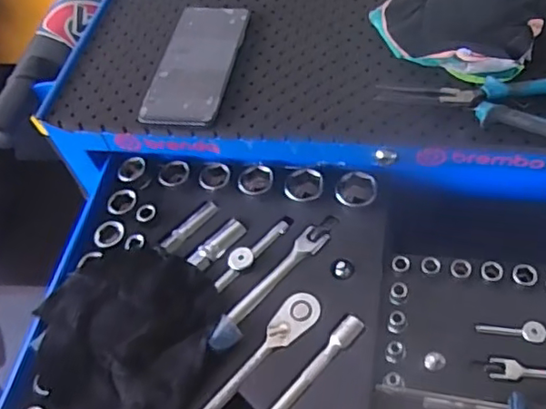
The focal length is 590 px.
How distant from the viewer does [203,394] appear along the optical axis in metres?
0.494

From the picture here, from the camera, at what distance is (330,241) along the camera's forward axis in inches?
21.84

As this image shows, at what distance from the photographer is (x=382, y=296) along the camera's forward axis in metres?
0.515

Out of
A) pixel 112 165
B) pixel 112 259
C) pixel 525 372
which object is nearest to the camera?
pixel 525 372

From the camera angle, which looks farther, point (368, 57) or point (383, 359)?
point (368, 57)

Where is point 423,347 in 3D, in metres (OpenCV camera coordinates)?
(0.124, 0.117, 0.486)

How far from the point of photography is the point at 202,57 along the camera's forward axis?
0.593 meters

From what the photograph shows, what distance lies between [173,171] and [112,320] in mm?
166

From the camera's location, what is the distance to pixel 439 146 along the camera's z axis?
503mm

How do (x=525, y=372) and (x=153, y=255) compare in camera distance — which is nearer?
(x=525, y=372)

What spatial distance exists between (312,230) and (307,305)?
0.076 meters

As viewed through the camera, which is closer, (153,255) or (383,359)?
(383,359)

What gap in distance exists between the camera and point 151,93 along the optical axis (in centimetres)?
57.4

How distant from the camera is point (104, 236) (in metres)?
0.585

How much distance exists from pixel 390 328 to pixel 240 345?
12.6cm

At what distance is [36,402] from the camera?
50.3 centimetres

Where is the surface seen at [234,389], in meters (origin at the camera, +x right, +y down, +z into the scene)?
(-0.030, 0.149, 0.497)

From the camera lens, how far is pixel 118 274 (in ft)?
1.809

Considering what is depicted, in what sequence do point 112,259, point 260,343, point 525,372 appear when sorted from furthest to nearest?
point 112,259, point 260,343, point 525,372

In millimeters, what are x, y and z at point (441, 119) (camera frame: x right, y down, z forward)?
(150, -76, 508)

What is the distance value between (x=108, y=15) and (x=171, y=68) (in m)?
0.132

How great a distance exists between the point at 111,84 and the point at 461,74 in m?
0.342

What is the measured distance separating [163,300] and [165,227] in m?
0.081
